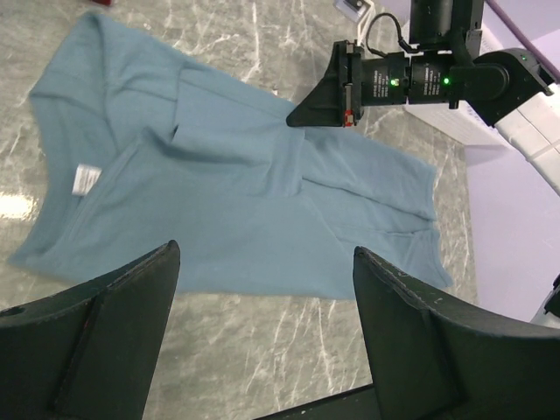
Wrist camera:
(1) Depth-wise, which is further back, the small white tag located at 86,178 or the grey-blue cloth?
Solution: It's the grey-blue cloth.
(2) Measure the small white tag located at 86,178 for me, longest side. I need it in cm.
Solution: I'd guess 2.8 cm.
